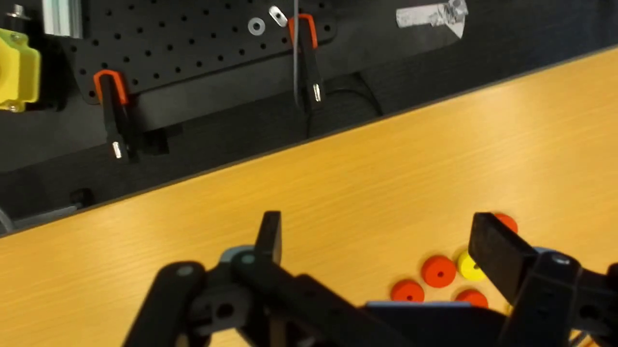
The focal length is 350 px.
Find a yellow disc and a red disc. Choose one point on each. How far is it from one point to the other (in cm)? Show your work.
Yellow disc: pixel (469, 270), depth: about 40.0 cm
Red disc: pixel (438, 271), depth: about 39.4 cm
Difference in the image plane: about 3.7 cm
Depth difference = 40.0 - 39.4 = 0.6 cm
Straight-line distance = sqrt(difference in the image plane^2 + depth difference^2) = sqrt(3.7^2 + 0.6^2) = 3.7 cm
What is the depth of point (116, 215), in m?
0.36
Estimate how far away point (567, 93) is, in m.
0.36
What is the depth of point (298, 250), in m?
0.38
